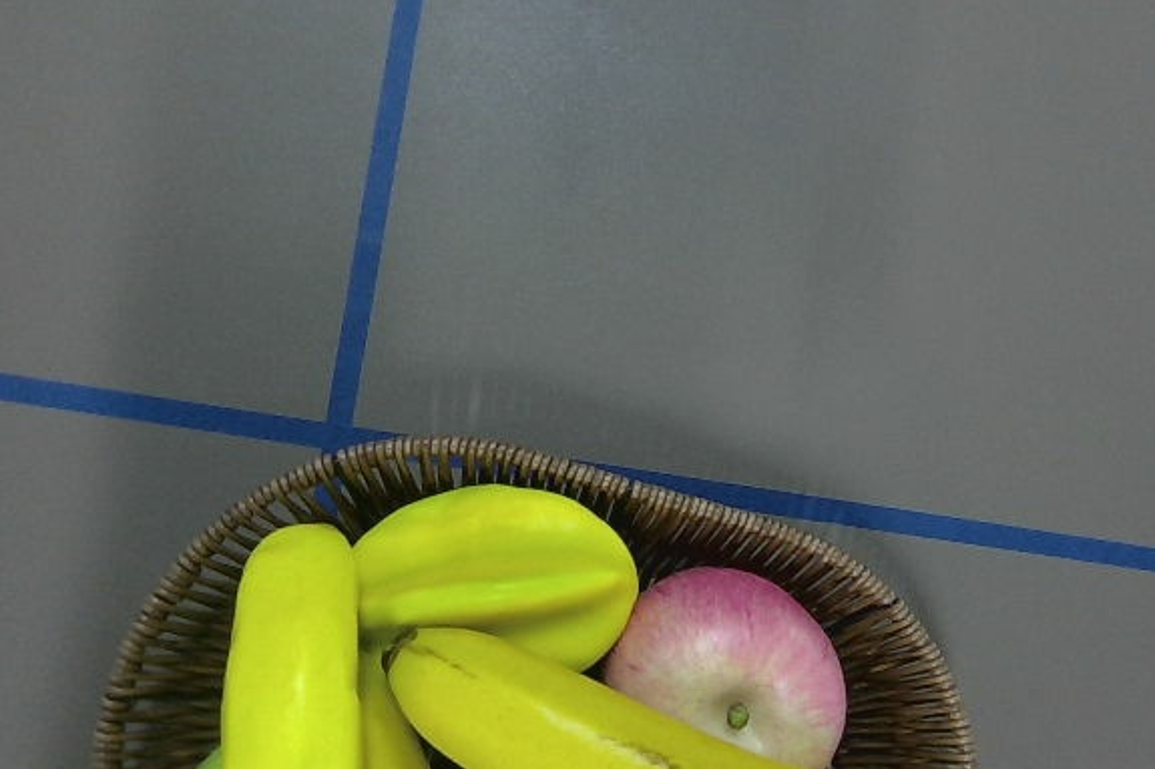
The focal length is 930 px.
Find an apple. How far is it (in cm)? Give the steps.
Location: (728, 663)
Endpoints: (635, 610), (845, 705)
Size in pixels = √((845 - 635)² + (705 - 610)²) = 230 px
Actual size ≈ 7.6 cm
Distance = focal length · actual size / size in pixels = 930 · 7.6 / 230 = 30.7 cm
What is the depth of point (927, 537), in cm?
38.6
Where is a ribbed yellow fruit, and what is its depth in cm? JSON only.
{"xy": [497, 571], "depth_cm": 29.5}
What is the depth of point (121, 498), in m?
0.352
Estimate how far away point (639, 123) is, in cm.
37.4
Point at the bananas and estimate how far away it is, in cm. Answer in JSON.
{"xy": [647, 751], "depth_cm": 26.1}
